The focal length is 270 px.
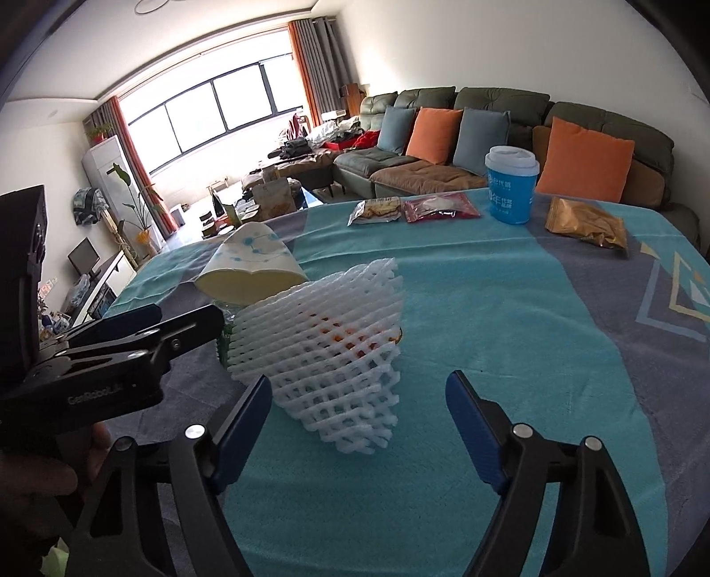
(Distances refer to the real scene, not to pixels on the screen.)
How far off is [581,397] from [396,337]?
4.65 inches

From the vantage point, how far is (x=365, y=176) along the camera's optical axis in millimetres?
1661

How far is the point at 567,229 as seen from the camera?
21.5 centimetres

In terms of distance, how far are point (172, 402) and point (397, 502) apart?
0.576ft

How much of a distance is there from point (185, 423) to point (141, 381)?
9.2 cm

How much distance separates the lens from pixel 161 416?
0.159 m

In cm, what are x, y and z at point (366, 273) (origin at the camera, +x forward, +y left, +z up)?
(16.2, -0.5, 2.0)

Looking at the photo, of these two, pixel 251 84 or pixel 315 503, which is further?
pixel 251 84

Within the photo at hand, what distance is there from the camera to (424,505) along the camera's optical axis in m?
0.099

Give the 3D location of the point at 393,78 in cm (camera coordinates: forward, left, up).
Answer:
(204.3, -36.6, 234.9)

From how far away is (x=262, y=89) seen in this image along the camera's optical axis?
347.2cm

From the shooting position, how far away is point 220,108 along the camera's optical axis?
3.378 meters

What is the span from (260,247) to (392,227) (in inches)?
5.40

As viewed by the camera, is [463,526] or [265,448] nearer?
[463,526]

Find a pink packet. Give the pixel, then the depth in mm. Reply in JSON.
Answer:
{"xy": [439, 207], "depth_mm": 288}

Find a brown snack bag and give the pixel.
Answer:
(586, 222)

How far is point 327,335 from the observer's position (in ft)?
0.488

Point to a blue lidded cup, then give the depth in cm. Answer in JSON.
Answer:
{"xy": [510, 187], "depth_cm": 22.3}

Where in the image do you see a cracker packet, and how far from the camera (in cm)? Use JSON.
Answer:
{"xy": [377, 211], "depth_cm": 29.9}

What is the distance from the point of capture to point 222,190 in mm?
4008

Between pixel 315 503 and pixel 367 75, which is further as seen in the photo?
pixel 367 75
